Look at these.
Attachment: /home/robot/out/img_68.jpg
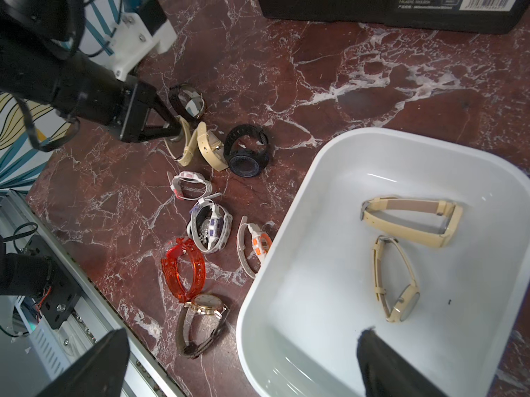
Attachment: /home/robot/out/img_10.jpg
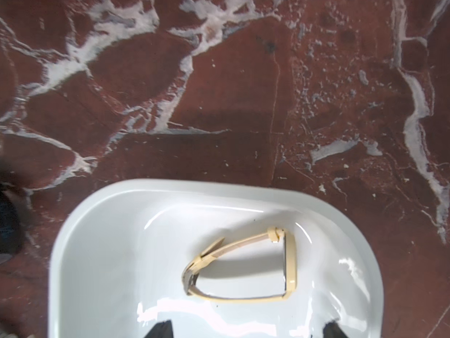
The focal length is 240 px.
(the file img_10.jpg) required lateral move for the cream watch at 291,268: right
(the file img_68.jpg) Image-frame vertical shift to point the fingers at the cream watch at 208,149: up
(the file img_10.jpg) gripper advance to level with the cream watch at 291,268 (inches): 2.0
